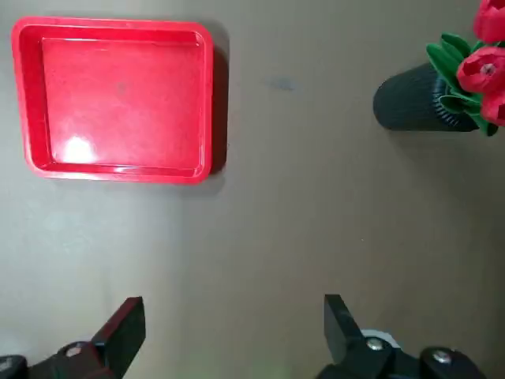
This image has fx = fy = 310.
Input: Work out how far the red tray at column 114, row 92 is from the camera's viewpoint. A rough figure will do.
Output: about 0.54 m
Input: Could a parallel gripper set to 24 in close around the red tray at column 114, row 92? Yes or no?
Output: yes
